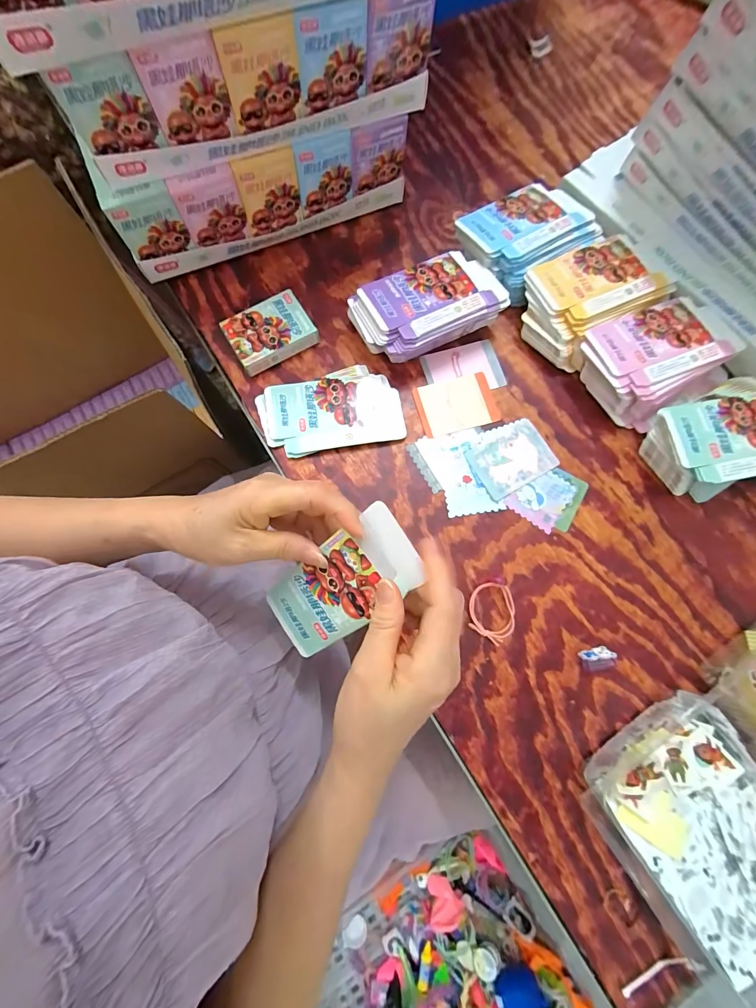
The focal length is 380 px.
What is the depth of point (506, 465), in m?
0.413
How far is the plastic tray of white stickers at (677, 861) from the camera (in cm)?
32.2
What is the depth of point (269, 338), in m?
0.423
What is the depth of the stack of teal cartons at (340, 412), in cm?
42.2
